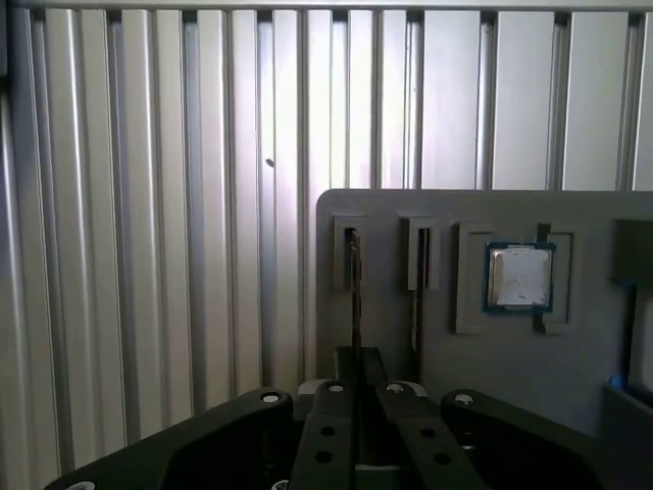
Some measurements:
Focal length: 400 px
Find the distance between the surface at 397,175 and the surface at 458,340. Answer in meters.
approx. 0.095m
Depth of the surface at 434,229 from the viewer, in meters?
approx. 0.194m
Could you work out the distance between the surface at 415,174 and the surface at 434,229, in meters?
approx. 0.038m
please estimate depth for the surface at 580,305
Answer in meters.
approx. 0.215m
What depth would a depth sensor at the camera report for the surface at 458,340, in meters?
approx. 0.217m
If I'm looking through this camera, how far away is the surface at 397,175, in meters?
approx. 0.217m
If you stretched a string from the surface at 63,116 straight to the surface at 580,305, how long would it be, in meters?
approx. 0.295m
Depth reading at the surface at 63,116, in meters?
approx. 0.213m
